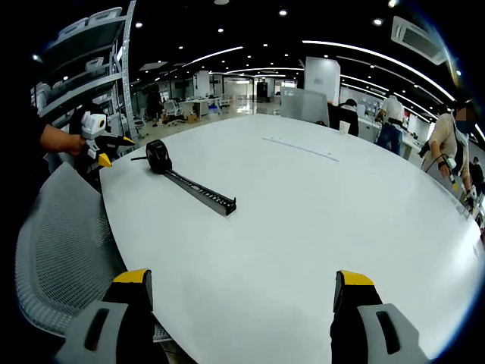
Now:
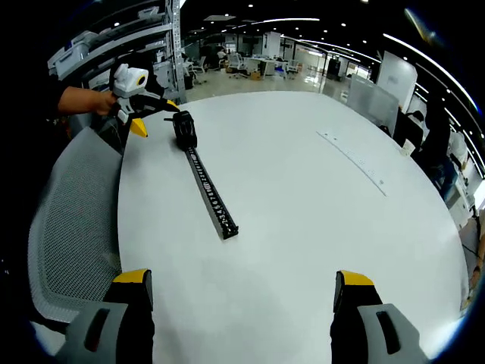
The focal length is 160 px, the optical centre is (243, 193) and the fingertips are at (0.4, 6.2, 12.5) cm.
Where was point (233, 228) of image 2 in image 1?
[231, 203]
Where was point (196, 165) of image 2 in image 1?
[179, 178]
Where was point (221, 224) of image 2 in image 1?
[220, 204]
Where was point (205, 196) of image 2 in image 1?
[197, 194]
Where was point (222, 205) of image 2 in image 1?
[214, 193]
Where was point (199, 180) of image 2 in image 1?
[186, 186]
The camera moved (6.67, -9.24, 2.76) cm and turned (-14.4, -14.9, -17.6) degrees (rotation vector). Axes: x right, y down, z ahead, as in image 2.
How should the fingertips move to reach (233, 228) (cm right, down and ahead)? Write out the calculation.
Match in image 1: (231, 203)
Lens distortion: small
With the camera's turn undone = (231, 203) rotated by (14.4, 14.9, 17.6) degrees = (276, 165)
Parallax in y = 165 − 228 = -63 px
Pixels from centre = 165 − 193 = -28 px
Depth = (focal length × move down − pixels from centre × move ahead) / parallax = (160 × (-9.24) − (-28) × 2.76) / (-63) = (-1478.4 − (-77.28)) / (-63) = -1401.12 / (-63) = 22.2 cm
Right of the camera = (x − centre x) × depth / focal length = (233 − 243) × 22.2 / 160 = -1.4 cm
Down from the camera = (y − centre y) × depth / focal length = (228 − 193) × 22.2 / 160 = 4.9 cm
Offset = (right, down, depth) − fingertips = (-1.4, 4.9, 22.2) − (0.4, 6.2, 12.5) = (-1.8, -1.3, 9.7) cm
Is that point where the fingertips would close? no
